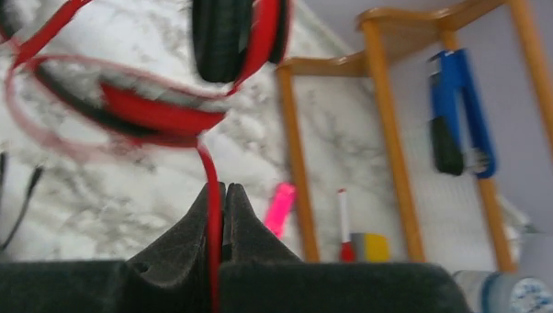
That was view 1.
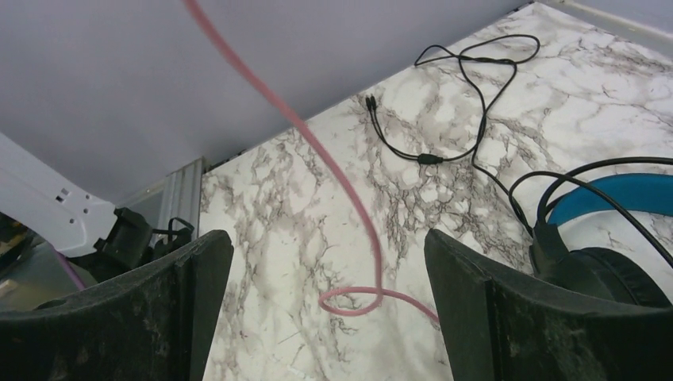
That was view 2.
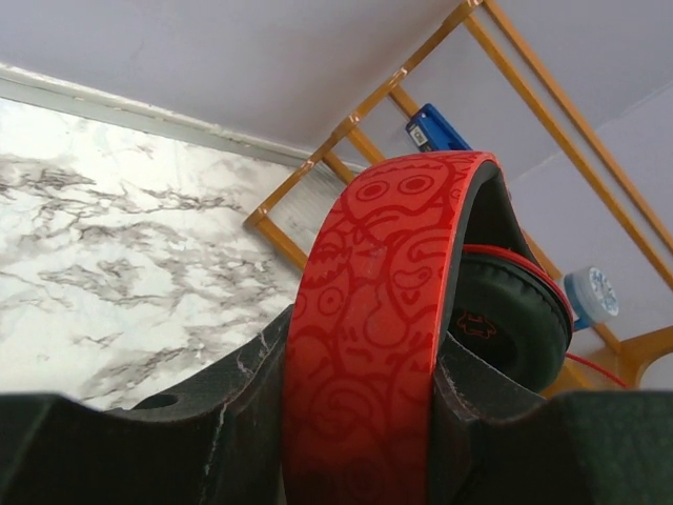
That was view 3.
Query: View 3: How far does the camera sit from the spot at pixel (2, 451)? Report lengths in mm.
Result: Roughly 35 millimeters.
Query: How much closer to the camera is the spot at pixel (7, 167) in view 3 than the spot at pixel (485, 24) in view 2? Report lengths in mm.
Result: 269 millimeters.
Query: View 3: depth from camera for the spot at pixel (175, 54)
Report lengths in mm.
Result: Roughly 462 millimeters.
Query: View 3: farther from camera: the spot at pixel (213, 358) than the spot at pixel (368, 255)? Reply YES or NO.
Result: YES.
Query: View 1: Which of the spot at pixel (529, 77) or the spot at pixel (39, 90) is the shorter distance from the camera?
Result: The spot at pixel (529, 77).
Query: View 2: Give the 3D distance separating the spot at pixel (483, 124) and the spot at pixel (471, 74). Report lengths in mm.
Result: Roughly 130 millimeters.
